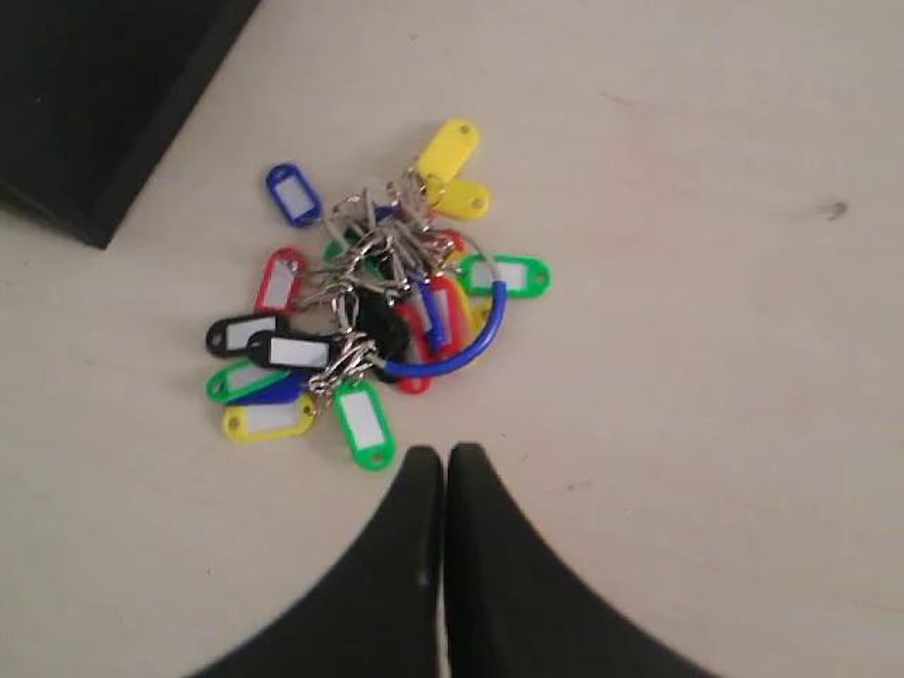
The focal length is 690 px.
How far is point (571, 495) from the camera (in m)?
0.317
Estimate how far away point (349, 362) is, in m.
0.344
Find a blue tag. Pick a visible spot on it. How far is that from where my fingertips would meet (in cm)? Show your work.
Where the fingertips would meet: pixel (446, 494), depth: about 12.0 cm
Blue tag: pixel (300, 204), depth: about 40.1 cm
Ahead = object depth - fingertip depth = 40.1 - 12.0 = 28.1 cm
Right of the fingertips: about -8.6 cm
Down from the fingertips: about -9.3 cm
Distance = sqrt(ahead^2 + right^2 + down^2) = sqrt(28.1^2 + (-8.6)^2 + (-9.3)^2) = 30.8 cm
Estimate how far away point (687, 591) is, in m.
0.295
